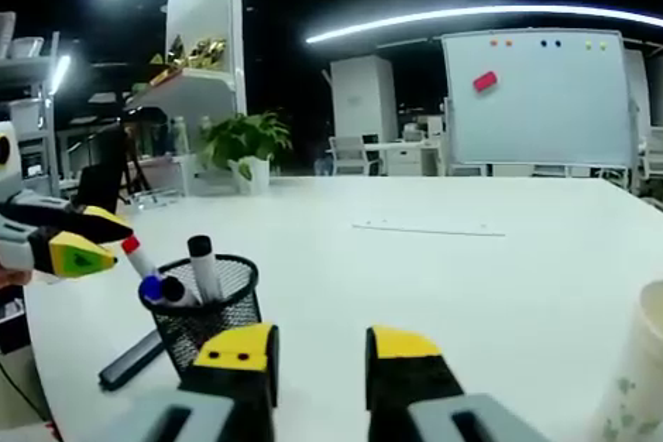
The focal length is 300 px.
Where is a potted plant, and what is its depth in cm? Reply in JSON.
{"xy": [244, 144], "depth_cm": 100.9}
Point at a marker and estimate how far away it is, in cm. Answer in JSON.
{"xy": [203, 261], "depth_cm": 14.6}
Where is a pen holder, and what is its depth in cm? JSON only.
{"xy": [185, 325], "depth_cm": 14.7}
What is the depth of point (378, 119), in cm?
575.4
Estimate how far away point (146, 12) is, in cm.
266.4
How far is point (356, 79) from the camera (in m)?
5.812
